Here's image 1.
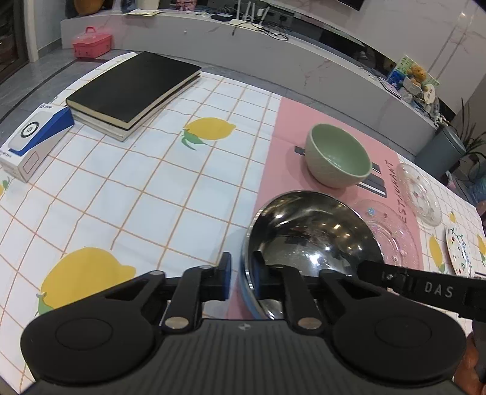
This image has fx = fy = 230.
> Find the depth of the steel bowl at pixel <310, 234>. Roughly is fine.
205 mm
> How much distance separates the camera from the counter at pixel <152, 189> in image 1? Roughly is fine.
233 mm
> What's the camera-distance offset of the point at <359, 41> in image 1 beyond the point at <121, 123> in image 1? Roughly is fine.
874 mm
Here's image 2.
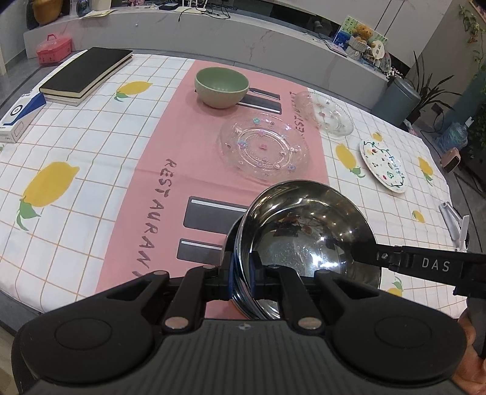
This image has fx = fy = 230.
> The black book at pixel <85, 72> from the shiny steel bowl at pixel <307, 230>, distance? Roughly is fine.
524 mm
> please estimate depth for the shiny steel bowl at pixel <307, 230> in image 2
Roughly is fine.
203 mm
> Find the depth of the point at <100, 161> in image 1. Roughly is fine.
234 mm
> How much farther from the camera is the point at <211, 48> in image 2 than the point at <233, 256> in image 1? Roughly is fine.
1042 mm
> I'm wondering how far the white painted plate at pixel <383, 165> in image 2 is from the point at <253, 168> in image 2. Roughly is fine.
310 mm
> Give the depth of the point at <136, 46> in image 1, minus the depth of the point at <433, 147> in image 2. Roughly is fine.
-488 mm
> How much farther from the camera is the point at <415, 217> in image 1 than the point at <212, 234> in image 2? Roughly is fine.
59 mm
